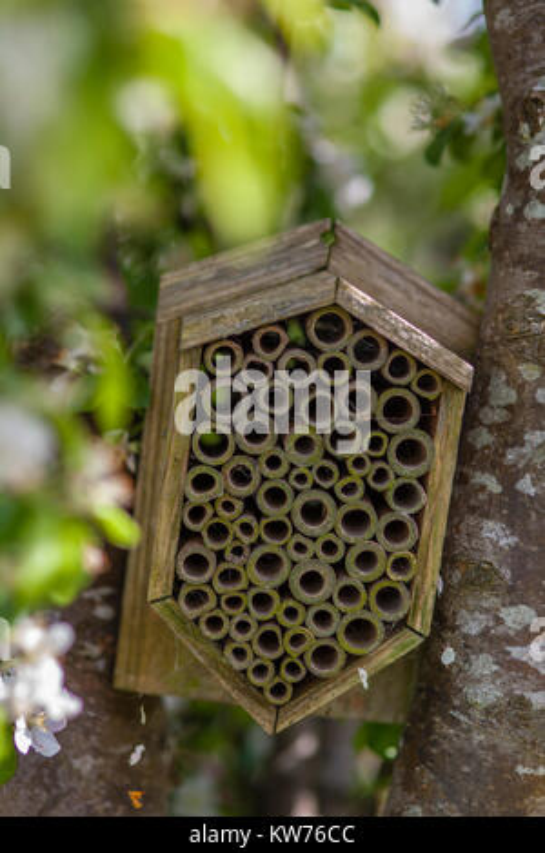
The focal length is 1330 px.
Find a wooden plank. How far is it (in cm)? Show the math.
Pixel: (169, 498)
Opposite edges: (155, 599), (184, 331)
Size in pixels = √((184 − 155)² + (599 − 331)²) = 270 px
Physical size ≈ 13.4 cm
Depth = focal length × physical size / size in pixels = 1330 × 13.4 / 270 = 66.0 cm
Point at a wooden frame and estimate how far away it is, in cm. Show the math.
Pixel: (162, 474)
Opposite edges: (231, 699), (329, 224)
Size in pixels = √((329 − 231)² + (699 − 224)²) = 485 px
Physical size ≈ 25.4 cm
Depth = focal length × physical size / size in pixels = 1330 × 25.4 / 485 = 69.7 cm
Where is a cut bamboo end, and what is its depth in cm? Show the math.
Pixel: (411, 452)
Opposite edges: (404, 476), (418, 431)
Size in pixels = √((418 − 404)² + (476 − 431)²) = 47 px
Physical size ≈ 2.4 cm
Depth = focal length × physical size / size in pixels = 1330 × 2.4 / 47 = 67.9 cm
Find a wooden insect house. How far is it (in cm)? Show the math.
Pixel: (295, 498)
Opposite edges: (247, 708), (346, 229)
Size in pixels = √((346 − 247)² + (708 − 229)²) = 489 px
Physical size ≈ 24.3 cm
Depth = focal length × physical size / size in pixels = 1330 × 24.3 / 489 = 66.1 cm
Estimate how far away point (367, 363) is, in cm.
65.0
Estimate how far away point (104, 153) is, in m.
0.405
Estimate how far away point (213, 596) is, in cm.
66.3
